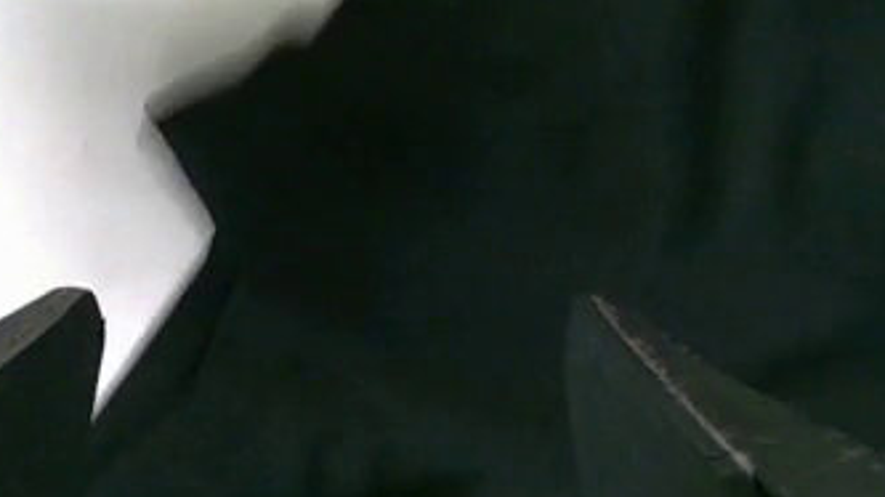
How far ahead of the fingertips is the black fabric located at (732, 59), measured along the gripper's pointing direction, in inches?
The approach depth from the fingertips to the black fabric located at (732, 59) is about 3.0in.

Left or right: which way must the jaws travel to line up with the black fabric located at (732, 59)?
Horizontally, the black fabric located at (732, 59) is offset from the gripper to the right.

